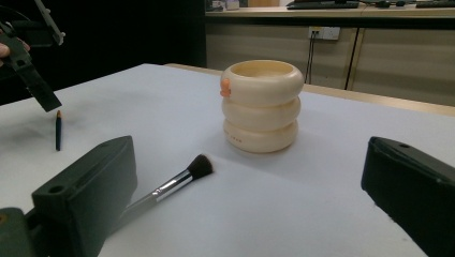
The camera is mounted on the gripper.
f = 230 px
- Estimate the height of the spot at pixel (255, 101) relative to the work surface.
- 7.4 cm.
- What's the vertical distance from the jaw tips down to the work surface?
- 11.6 cm.
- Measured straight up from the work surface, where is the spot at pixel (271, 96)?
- 8.0 cm.
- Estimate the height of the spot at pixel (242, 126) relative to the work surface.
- 3.9 cm.
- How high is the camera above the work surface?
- 17.6 cm.
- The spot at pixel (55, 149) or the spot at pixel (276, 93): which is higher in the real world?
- The spot at pixel (276, 93).
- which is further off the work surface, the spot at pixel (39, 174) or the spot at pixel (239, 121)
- The spot at pixel (239, 121).
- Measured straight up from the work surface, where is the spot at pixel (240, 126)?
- 3.8 cm.
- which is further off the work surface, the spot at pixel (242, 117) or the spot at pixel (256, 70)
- The spot at pixel (256, 70).
